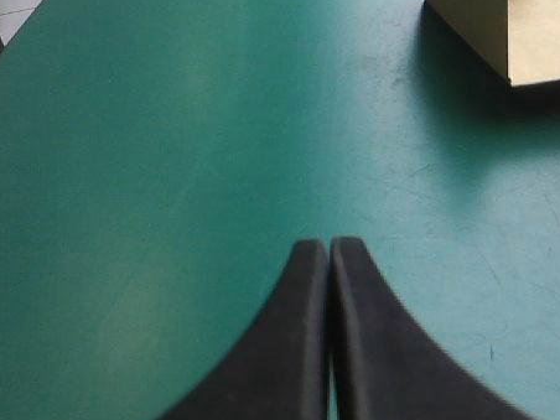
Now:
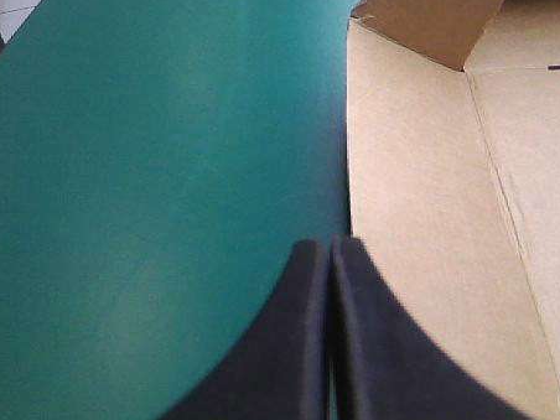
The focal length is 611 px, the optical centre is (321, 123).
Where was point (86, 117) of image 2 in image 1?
[85, 117]
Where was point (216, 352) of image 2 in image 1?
[216, 354]
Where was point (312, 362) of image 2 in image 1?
on the gripper
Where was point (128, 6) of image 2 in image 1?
[128, 7]
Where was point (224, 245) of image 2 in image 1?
[225, 247]
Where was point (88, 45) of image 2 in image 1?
[88, 45]
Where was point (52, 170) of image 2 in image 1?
[52, 171]
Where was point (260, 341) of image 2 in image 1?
on the gripper
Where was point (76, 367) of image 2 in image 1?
[75, 369]
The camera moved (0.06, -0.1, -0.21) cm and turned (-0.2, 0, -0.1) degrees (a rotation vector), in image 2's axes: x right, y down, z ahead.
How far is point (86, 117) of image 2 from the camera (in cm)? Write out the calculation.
Match in image 1: (85, 117)
Lens distortion: small
Corrected for the turn = (85, 117) rotated by (0.2, 0, 0.1) degrees = (85, 114)
Disparity in y = 114 - 117 = -3 px, too small to triangulate
Depth ≈ 43.8 cm
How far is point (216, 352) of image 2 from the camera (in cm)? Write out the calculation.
Match in image 1: (216, 354)
Lens distortion: small
Corrected for the turn = (216, 354) rotated by (0.2, 0, 0.1) degrees = (216, 351)
Disparity in y = 351 - 352 = -1 px, too small to triangulate
Depth ≈ 29.8 cm
